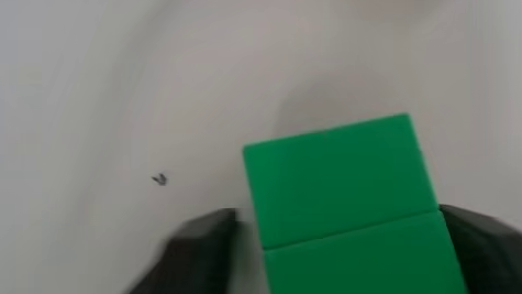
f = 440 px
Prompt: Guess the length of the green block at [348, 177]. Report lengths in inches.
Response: 1.3

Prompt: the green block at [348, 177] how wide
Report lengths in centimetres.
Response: 2.0

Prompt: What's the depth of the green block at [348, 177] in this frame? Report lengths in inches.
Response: 3.3

